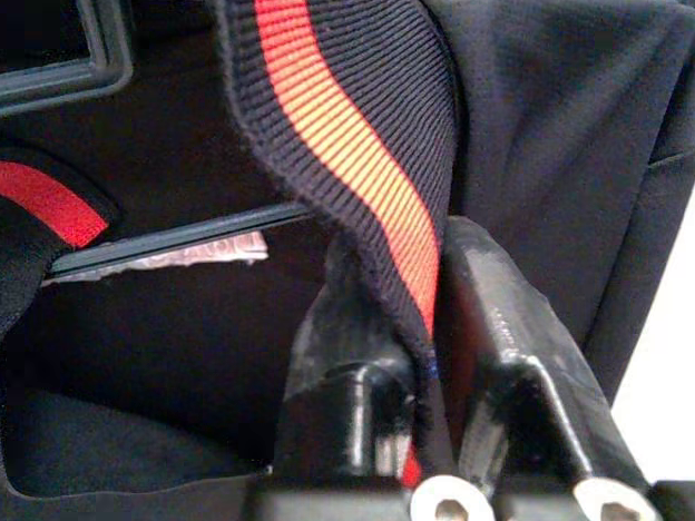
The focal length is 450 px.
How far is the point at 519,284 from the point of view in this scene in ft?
0.22

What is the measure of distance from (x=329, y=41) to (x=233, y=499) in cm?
6.3

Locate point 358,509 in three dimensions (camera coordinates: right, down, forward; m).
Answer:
(0.001, 0.030, 0.054)

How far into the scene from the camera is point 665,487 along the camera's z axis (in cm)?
5.7

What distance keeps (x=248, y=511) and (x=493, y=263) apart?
4.8cm

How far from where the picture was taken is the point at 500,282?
6.5cm

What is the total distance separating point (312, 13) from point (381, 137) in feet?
0.06

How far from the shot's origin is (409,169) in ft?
0.23

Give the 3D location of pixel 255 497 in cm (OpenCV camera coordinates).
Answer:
(-1.1, 2.9, 5.5)

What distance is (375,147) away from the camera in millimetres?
65

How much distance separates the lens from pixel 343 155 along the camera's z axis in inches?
2.39

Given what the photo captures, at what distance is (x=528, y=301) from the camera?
63 millimetres

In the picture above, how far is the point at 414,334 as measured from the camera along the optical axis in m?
0.06

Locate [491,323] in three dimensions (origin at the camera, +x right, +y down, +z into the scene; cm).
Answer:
(2.0, 0.8, 6.0)

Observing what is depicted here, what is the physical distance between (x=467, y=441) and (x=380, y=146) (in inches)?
1.75

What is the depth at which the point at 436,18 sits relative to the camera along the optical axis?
0.297 feet

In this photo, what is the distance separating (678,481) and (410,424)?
1.38 inches

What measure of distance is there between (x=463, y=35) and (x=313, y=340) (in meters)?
0.07
